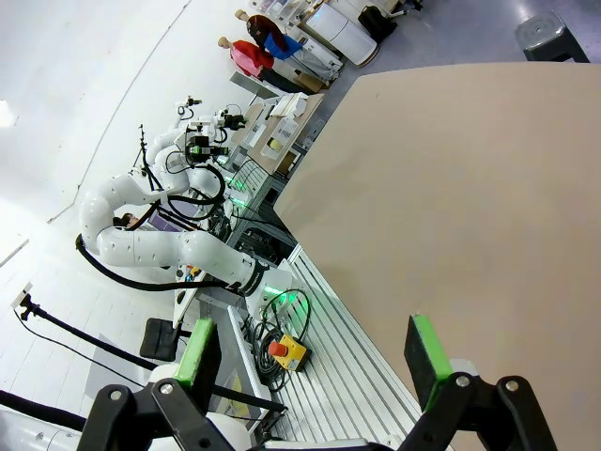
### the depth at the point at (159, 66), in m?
approximately 4.352 m

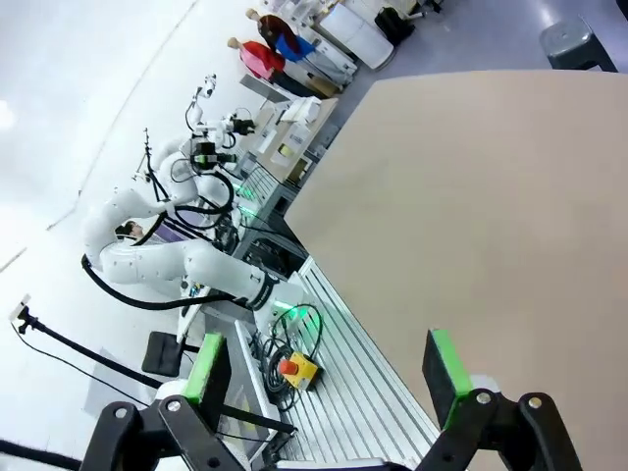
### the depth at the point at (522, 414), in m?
approximately 0.081 m

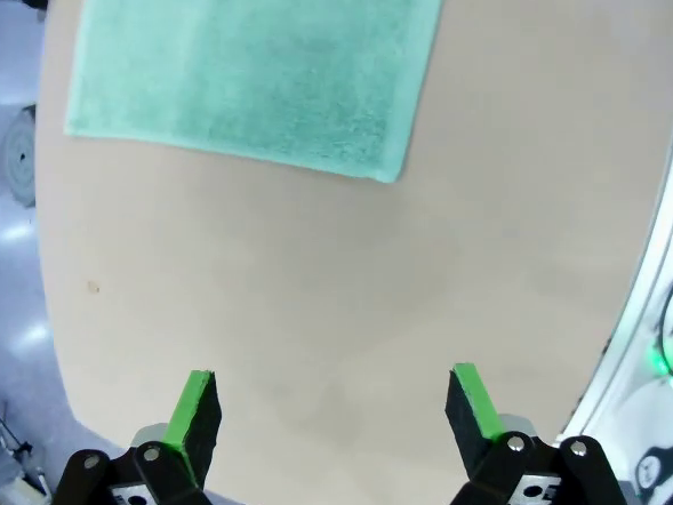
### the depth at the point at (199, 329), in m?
approximately 0.377 m

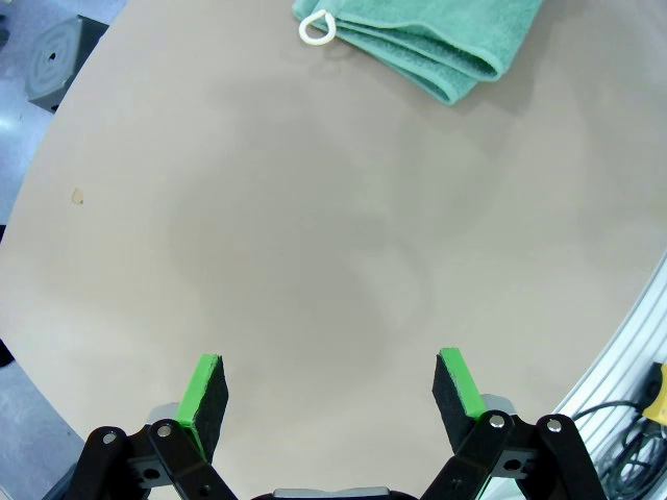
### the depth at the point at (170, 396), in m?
approximately 0.331 m

